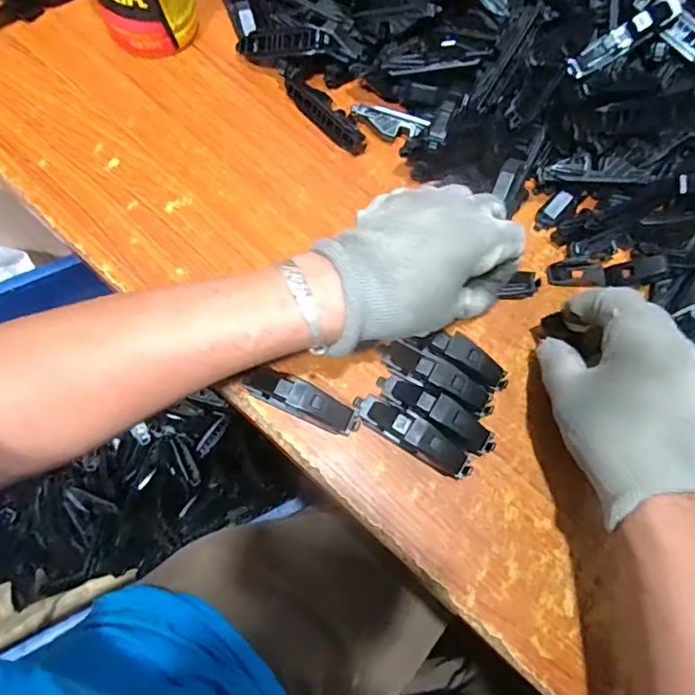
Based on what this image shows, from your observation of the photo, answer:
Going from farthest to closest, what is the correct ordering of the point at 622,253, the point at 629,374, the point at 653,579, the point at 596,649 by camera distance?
the point at 622,253
the point at 596,649
the point at 629,374
the point at 653,579

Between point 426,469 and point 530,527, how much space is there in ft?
0.237

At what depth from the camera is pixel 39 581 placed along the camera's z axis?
759 millimetres

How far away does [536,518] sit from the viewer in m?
0.336

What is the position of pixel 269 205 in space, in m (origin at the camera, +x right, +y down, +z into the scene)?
(-0.058, -0.104, 0.396)

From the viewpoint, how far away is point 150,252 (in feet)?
1.227

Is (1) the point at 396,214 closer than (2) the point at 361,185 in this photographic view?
Yes

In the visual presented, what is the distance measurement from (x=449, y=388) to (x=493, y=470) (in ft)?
0.199

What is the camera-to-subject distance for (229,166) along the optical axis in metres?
0.405

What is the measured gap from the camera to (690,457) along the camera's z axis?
262 mm

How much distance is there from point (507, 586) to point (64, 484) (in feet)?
2.095

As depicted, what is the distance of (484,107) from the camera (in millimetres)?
392

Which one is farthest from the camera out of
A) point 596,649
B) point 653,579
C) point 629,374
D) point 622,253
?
point 622,253

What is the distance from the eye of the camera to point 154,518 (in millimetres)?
725

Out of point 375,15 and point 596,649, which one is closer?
point 596,649

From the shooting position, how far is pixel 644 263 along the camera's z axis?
0.379 m

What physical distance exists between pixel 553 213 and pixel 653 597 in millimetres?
262

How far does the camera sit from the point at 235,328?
0.908 feet

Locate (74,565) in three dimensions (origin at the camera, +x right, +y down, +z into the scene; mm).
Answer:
(-374, 299, 739)

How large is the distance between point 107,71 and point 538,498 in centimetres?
44.7

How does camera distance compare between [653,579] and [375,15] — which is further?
[375,15]

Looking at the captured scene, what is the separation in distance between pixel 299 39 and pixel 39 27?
0.711ft

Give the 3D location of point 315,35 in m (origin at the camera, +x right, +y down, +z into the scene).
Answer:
(-0.023, -0.226, 0.390)
